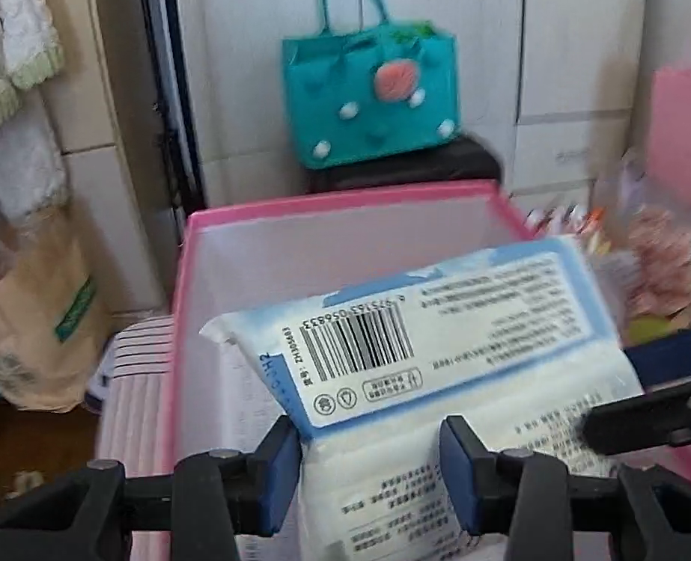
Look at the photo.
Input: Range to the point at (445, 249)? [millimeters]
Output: Roughly 388 millimeters from the viewpoint.
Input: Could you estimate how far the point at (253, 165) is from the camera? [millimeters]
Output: 1109 millimeters from the camera.
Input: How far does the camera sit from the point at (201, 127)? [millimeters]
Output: 1035 millimeters from the camera.
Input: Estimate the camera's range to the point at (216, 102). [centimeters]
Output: Somewhere near 101.5 centimeters.
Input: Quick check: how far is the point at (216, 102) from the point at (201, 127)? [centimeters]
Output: My estimate is 5.9 centimeters.
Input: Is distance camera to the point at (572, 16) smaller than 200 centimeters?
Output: Yep
